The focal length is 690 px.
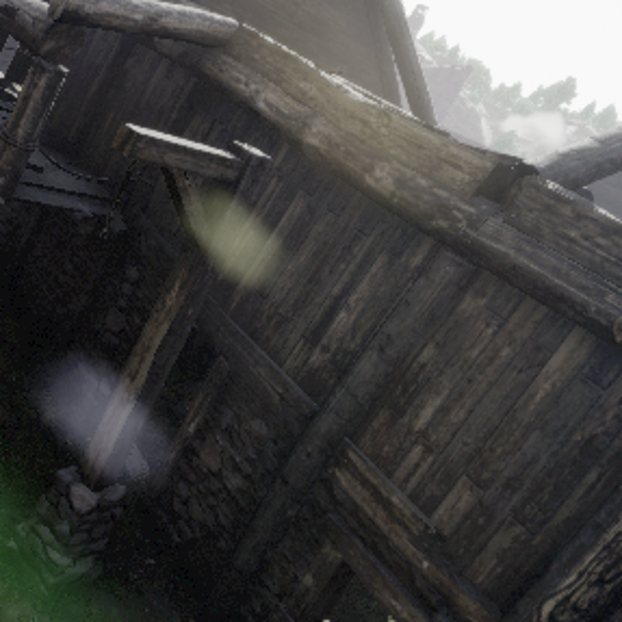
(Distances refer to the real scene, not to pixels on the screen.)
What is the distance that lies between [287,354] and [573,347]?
2917 mm

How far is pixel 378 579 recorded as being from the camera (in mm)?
6534

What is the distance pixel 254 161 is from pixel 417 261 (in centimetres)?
211

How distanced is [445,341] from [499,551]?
182cm

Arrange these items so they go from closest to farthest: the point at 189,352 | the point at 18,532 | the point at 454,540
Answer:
the point at 454,540 < the point at 18,532 < the point at 189,352

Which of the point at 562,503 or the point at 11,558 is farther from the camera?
the point at 11,558

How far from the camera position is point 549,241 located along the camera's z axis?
6240mm

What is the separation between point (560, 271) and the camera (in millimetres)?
6073

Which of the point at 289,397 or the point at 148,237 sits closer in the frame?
the point at 289,397

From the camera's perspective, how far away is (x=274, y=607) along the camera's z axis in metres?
7.15

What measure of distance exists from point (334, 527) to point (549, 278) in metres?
2.99

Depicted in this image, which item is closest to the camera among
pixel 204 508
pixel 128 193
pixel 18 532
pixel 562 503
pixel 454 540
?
pixel 562 503

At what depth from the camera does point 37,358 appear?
10336mm

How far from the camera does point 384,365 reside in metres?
6.84

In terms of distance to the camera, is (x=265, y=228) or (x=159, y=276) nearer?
(x=265, y=228)

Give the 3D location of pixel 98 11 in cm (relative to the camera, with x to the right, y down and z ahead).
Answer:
(-253, -354, 789)

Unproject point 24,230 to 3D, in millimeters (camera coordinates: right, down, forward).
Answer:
(-5277, -1484, 11989)

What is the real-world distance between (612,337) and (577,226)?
951mm

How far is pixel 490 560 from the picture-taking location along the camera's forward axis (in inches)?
240

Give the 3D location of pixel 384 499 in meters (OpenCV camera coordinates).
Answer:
(0.62, 1.75, 6.68)

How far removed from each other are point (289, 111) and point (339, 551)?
489cm

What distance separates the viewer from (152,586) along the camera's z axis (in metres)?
7.60

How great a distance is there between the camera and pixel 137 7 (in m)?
8.22
